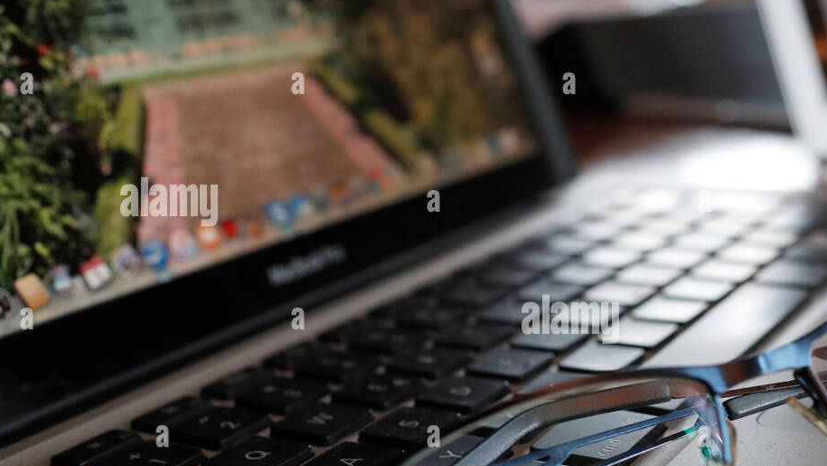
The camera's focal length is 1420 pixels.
the blue eyeglass frame @ x=712, y=380 depth: 9.4 inches
the space bar key @ x=733, y=325 to the eyeglasses @ x=689, y=434 straight line: 2.8 inches
point x=13, y=38 observed depth: 11.6 inches
camera-to-space bar key @ x=733, y=325 distance: 12.3 inches
true distance point x=13, y=38 to the blue eyeglass frame @ x=712, y=380: 6.5 inches
range offset point x=122, y=340 behind the eyeglasses @ x=689, y=434: 2.2 inches
point x=33, y=366 depth from viewpoint: 11.2 inches
point x=784, y=438 camera depth: 10.1 inches
